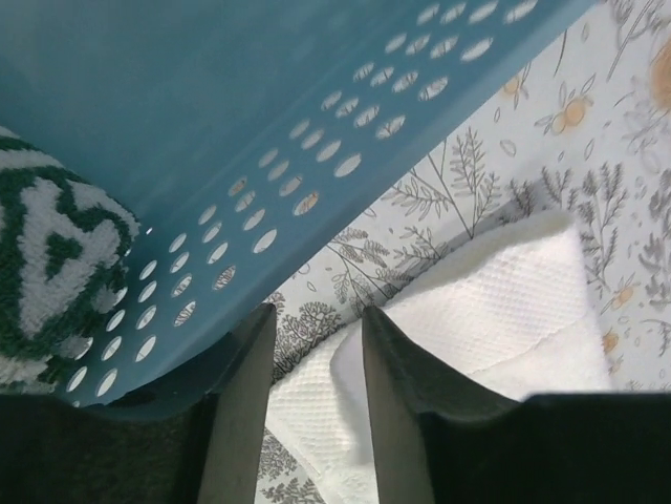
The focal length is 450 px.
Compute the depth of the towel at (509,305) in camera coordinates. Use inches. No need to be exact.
9 in
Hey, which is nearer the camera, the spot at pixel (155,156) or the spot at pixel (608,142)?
the spot at pixel (155,156)
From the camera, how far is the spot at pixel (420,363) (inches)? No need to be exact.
4 in
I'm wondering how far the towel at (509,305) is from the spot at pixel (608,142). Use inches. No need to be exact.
4 in
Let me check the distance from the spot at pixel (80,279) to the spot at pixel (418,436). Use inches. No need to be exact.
4 in
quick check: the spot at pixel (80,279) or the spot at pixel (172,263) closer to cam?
the spot at pixel (80,279)
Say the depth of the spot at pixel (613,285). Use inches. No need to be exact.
11 in
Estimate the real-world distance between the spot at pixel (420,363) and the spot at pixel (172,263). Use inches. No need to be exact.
4 in
